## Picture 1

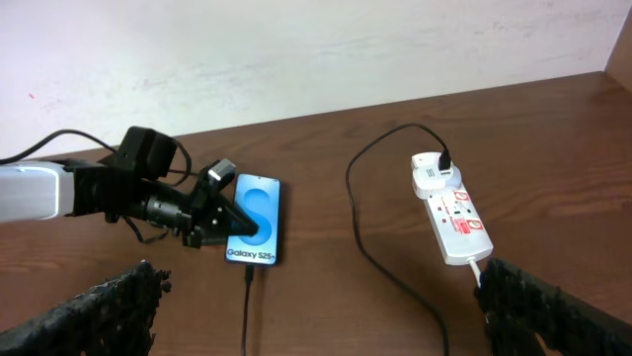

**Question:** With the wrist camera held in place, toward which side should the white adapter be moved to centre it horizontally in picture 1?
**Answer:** left

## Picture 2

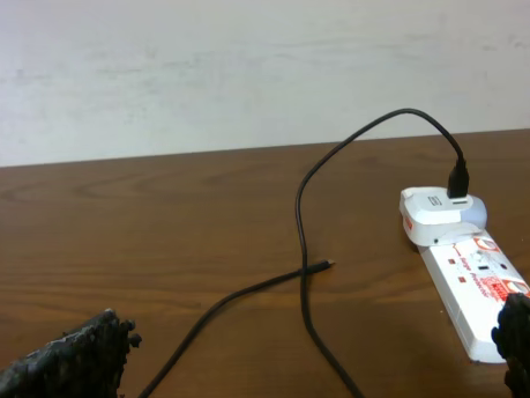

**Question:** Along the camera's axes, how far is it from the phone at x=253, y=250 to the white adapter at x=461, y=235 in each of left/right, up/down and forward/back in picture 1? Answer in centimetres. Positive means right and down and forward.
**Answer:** (+29.2, -3.0, -4.3)

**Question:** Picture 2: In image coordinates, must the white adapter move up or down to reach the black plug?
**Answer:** up

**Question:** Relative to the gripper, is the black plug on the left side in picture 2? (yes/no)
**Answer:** No

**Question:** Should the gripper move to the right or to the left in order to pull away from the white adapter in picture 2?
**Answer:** left

